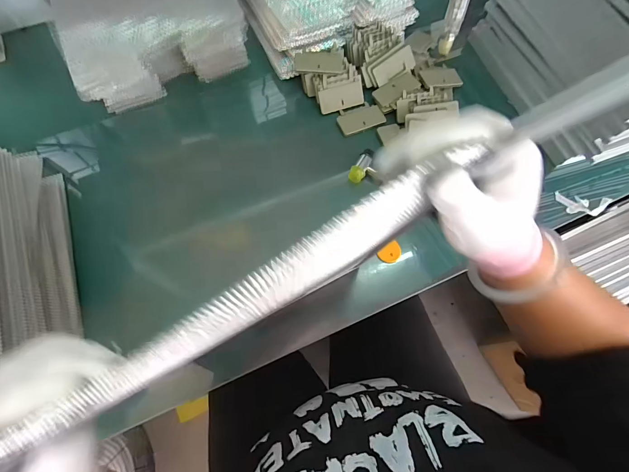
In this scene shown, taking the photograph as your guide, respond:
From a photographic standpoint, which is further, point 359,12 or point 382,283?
point 359,12

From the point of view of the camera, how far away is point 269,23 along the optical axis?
602mm

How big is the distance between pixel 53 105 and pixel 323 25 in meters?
0.62

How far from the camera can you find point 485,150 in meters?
0.18

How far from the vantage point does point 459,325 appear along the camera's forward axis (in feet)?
3.84

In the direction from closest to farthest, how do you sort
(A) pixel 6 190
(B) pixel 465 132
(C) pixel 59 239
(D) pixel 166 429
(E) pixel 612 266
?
(B) pixel 465 132 < (A) pixel 6 190 < (C) pixel 59 239 < (E) pixel 612 266 < (D) pixel 166 429

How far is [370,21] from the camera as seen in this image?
2.051ft

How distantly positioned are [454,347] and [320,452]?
106.3 centimetres

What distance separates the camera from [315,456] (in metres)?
0.27

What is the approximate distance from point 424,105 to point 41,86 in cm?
79.4

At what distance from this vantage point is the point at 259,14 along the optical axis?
62.3 centimetres

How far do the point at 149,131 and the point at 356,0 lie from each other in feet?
1.55

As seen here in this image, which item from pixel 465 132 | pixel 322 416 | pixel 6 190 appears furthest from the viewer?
pixel 6 190

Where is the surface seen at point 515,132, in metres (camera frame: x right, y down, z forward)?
(0.106, -0.054, 0.172)

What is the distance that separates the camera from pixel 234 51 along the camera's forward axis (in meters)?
0.60

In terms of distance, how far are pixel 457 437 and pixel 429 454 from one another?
1.01 inches

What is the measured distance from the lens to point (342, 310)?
572 millimetres

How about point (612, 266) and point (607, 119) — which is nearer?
point (607, 119)

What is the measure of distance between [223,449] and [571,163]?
31.52 inches

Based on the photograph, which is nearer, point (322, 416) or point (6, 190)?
point (322, 416)

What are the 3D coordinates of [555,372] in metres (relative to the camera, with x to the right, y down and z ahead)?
(0.217, 0.123, 0.293)

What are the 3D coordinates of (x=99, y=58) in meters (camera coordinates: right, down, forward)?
(-0.330, -0.272, 0.498)

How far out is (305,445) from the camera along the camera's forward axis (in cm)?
28.1
